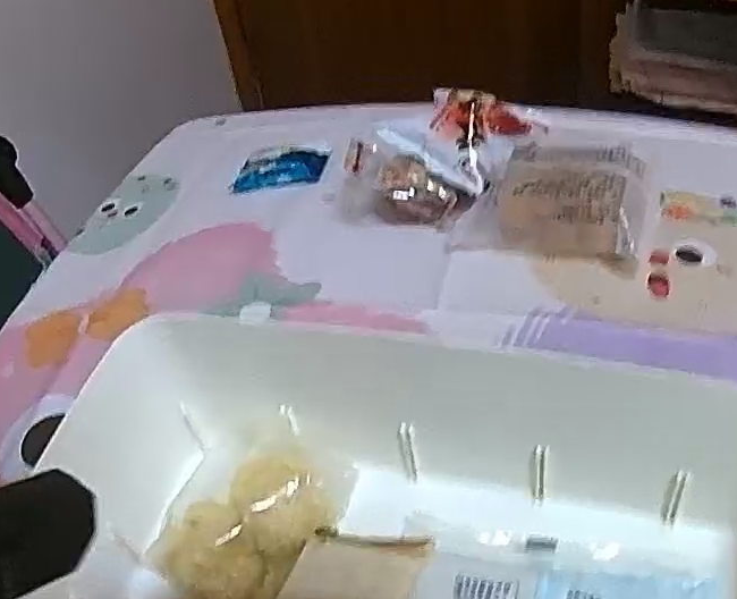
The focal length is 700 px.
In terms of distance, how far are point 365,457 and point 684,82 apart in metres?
1.04

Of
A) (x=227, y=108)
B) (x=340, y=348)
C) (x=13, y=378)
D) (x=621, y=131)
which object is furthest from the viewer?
(x=227, y=108)

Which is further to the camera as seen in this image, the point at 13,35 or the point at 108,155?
the point at 108,155

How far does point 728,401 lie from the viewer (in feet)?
0.74

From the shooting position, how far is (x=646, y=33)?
1.19 m

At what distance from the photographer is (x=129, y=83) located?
1390 mm

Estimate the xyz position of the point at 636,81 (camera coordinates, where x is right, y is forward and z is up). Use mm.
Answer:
(433, 1103, 403)

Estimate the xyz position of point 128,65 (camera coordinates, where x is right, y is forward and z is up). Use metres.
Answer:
(-0.512, 1.379, 0.530)

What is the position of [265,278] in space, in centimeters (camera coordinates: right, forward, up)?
(-6.8, 46.5, 1.6)

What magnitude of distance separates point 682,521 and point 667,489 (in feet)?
0.07

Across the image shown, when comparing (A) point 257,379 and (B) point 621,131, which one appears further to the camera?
(B) point 621,131

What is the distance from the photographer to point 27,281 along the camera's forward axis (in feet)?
2.55

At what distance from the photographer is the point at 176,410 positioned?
13.11 inches

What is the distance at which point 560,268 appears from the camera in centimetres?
41.9

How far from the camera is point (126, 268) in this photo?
520 mm

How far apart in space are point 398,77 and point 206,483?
1.52 m

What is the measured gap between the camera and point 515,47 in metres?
1.54

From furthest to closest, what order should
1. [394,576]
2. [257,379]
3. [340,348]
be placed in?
[257,379], [340,348], [394,576]

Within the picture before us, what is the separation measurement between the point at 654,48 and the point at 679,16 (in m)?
0.17

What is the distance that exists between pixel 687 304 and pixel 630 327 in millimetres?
43

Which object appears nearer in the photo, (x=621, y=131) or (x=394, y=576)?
(x=394, y=576)

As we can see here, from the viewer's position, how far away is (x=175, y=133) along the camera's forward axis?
2.300 feet

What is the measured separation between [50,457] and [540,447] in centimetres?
20.5
